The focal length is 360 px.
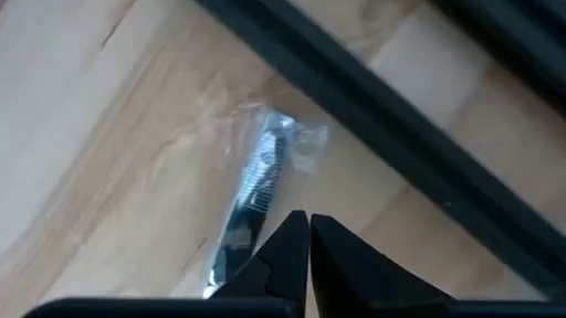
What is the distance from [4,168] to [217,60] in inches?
4.31

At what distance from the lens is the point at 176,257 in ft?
0.52

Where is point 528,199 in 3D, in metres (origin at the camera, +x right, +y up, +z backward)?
(0.096, -0.016, -0.142)

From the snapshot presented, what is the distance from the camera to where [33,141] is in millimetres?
156

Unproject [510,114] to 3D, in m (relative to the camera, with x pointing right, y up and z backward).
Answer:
(0.087, 0.017, -0.138)

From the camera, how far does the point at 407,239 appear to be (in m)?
0.15

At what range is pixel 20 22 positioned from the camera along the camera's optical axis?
15.0 cm

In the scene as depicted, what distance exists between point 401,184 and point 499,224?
3.6cm

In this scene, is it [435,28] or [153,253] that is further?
[153,253]

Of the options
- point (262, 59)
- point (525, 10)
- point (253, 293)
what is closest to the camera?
point (253, 293)

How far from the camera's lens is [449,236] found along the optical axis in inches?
5.82

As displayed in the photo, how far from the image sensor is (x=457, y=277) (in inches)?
5.90

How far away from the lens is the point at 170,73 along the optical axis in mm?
148

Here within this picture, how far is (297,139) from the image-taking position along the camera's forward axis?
0.15 metres

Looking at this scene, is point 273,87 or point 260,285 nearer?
point 260,285

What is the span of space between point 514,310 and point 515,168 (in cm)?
12.6

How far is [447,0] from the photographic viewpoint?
0.423 feet

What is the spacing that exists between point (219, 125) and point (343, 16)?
65 mm

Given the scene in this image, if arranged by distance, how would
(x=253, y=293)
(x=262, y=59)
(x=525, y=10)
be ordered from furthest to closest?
(x=262, y=59) > (x=525, y=10) > (x=253, y=293)

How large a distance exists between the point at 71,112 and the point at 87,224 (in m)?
0.05

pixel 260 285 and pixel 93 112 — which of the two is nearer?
pixel 260 285

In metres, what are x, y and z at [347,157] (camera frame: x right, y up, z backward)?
(0.026, 0.001, -0.147)

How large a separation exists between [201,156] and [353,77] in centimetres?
7.0
